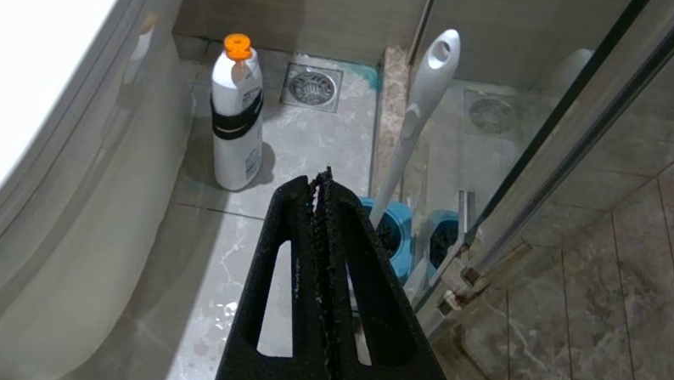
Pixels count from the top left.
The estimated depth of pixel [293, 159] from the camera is 89.1 cm.
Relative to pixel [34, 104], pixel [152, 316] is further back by 36.2 cm.
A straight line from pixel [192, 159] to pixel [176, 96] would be 10.3 cm long.
